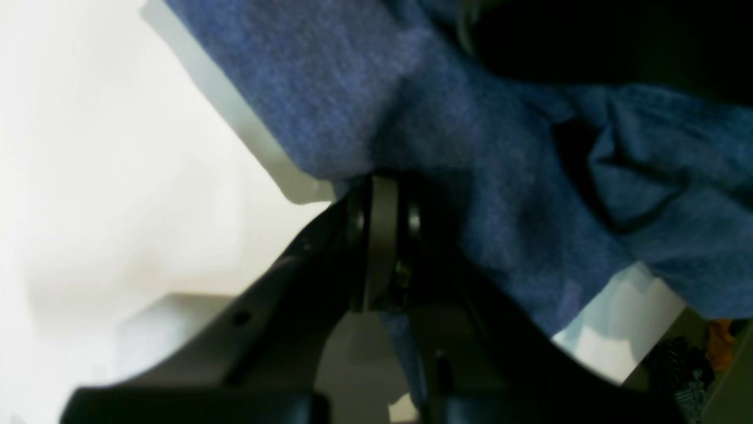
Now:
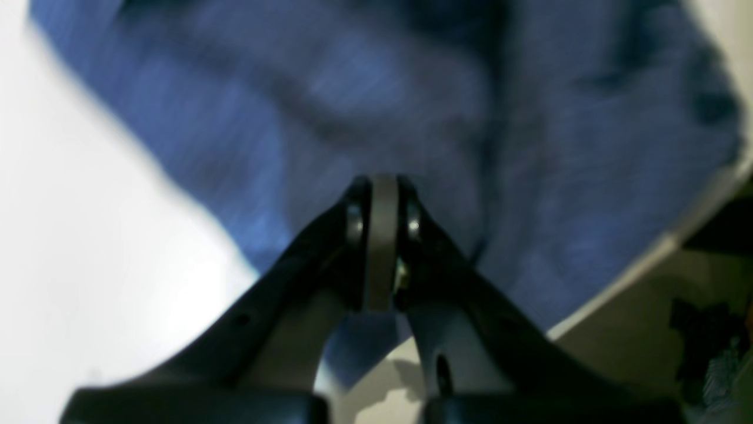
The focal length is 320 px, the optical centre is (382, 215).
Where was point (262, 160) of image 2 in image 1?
[387, 61]
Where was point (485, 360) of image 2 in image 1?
on the gripper
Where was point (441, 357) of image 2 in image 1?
on the gripper
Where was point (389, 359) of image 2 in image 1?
hidden
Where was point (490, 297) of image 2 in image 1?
on the gripper
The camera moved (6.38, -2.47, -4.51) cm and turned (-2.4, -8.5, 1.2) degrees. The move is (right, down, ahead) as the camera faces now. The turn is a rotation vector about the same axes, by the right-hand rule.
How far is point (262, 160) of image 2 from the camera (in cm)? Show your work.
Same point in image 1: (387, 61)
Lens distortion: small
Without the rotation = (387, 61) rotated by (2.4, 8.5, -1.2) degrees = (432, 41)
Parallax in x = 432 − 262 = 170 px
Pixels from centre = 432 − 382 = 50 px
Depth = (focal length × move right − pixels from centre × move ahead) / parallax = (320 × 6.38 − 50 × (-4.51)) / 170 = (2041.6 − (-225.5)) / 170 = 2267.1 / 170 = 13.3 cm
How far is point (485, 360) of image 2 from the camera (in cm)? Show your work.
Same point in image 1: it moves with the camera, so can't triangulate
Depth ≈ 5.7 cm
